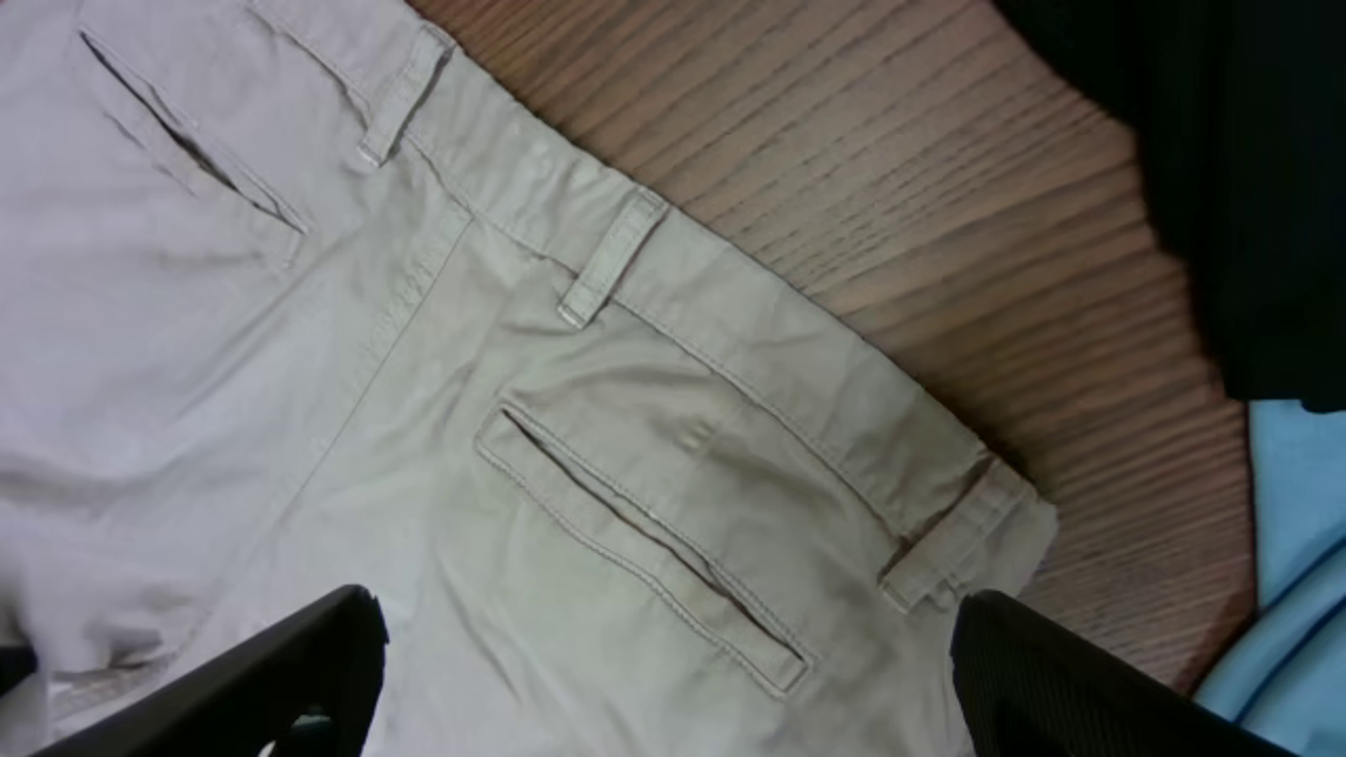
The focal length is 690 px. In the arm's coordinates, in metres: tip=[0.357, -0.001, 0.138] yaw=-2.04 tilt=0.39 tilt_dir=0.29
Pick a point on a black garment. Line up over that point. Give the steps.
Black garment: at (1216, 72)
Spot straight below the gripper: (787, 416)
Gap right in the picture ≈ 0.106 m
Gap up in the picture ≈ 0.099 m
Picture right, in the arm's axes = (cos(yaw), sin(yaw)) = (cos(-2.04), sin(-2.04)) = (-0.452, -0.892)
Picture up, in the arm's axes = (-sin(yaw), cos(yaw)) = (0.892, -0.452)
Move = gap right × picture right + gap up × picture up = 0.106 × (-0.452, -0.892) + 0.099 × (0.892, -0.452) = (0.040, -0.139) m
Goal = tip + move = (0.357, -0.001) + (0.040, -0.139) = (0.397, -0.140) m
Length of the move = √(0.040² + (-0.139)²) = 0.145 m
Lined up before the move (within 0.02 m)? 0.145 ≥ 0.02, so no
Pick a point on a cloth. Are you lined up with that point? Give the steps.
Cloth: at (400, 366)
Spot straight below the gripper: (787, 416)
Gap right in the picture ≈ -0.157 m
Gap up in the picture ≈ 0.011 m
Picture right, in the arm's axes = (cos(yaw), sin(yaw)) = (cos(-2.04), sin(-2.04)) = (-0.452, -0.892)
Picture up, in the arm's axes = (-sin(yaw), cos(yaw)) = (0.892, -0.452)
Move = gap right × picture right + gap up × picture up = -0.157 × (-0.452, -0.892) + 0.011 × (0.892, -0.452) = (0.081, 0.135) m
Goal = tip + move = (0.357, -0.001) + (0.081, 0.135) = (0.438, 0.134) m
Length of the move = √(0.081² + 0.135²) = 0.157 m
Lined up (within 0.02 m)? 0.157 ≥ 0.02, so no
